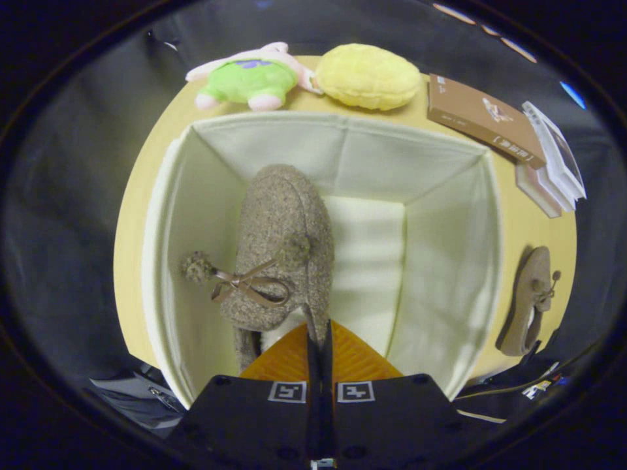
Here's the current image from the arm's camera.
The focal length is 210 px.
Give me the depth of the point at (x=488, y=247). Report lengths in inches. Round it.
about 4in
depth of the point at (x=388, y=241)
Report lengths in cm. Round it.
about 24cm
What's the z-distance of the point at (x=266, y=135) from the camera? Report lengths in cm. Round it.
about 12cm
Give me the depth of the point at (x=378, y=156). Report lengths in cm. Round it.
about 14cm
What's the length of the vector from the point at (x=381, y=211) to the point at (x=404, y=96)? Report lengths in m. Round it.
about 0.21m
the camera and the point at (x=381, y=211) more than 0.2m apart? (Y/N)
Y
